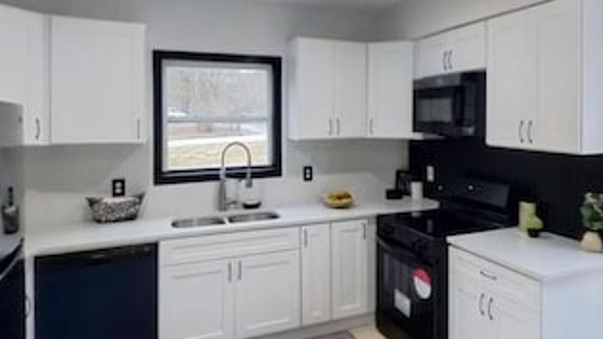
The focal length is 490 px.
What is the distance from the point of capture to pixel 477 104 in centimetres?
320

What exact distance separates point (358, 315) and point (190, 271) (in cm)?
133

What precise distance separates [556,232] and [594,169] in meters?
0.47

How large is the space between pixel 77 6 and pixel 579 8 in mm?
3180

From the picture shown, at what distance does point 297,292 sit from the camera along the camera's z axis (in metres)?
3.57

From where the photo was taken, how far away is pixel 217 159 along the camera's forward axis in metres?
4.03

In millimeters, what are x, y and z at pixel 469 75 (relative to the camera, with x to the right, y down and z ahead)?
(1153, -633, 3208)

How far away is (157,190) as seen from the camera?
3.83 metres

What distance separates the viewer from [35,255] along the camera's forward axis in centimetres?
298

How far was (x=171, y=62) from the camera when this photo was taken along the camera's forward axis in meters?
3.86

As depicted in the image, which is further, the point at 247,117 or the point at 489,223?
the point at 247,117

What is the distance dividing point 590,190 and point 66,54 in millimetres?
3297

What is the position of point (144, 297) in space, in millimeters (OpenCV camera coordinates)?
(-946, 801, 3217)

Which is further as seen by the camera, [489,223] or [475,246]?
[489,223]

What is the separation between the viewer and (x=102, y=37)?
341 centimetres

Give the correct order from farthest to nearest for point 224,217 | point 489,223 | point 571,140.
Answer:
point 224,217 → point 489,223 → point 571,140

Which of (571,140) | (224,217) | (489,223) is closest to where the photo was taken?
(571,140)

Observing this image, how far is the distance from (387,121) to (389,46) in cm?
60

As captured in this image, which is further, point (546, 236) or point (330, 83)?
point (330, 83)

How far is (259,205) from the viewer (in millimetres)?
4011

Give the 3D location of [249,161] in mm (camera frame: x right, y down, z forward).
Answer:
(-387, -61, 4108)

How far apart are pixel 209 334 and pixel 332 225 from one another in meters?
1.11

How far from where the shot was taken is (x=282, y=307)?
11.6 ft
